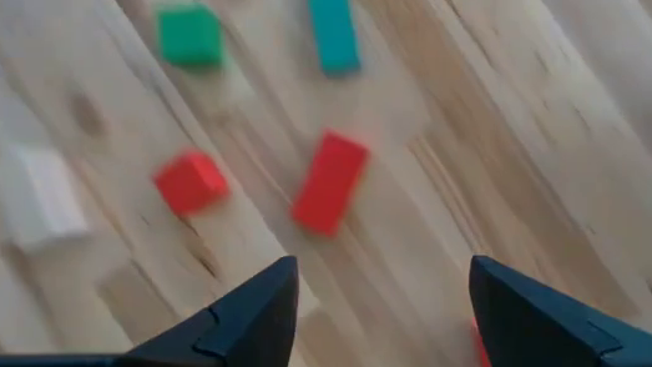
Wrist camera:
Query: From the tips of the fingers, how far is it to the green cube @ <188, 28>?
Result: 8 inches
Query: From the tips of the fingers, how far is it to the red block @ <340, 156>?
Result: 6 inches
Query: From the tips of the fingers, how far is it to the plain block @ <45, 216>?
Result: 12 inches
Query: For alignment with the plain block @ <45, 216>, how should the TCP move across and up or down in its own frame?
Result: 9 inches left / 2 inches down
